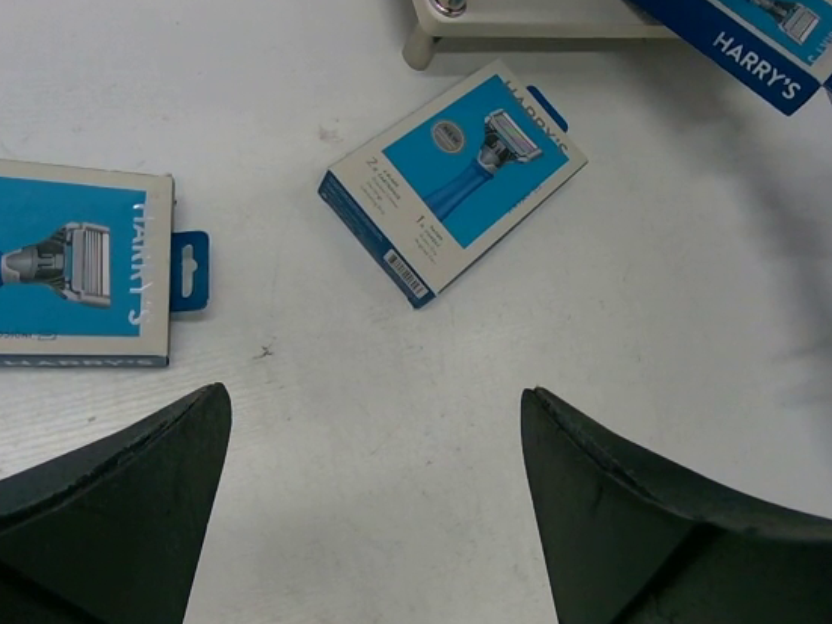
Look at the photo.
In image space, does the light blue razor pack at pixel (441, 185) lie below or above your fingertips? above
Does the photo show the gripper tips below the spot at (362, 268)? yes
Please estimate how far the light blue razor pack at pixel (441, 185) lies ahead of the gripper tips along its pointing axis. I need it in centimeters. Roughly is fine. 26cm
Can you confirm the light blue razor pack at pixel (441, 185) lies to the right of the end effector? yes
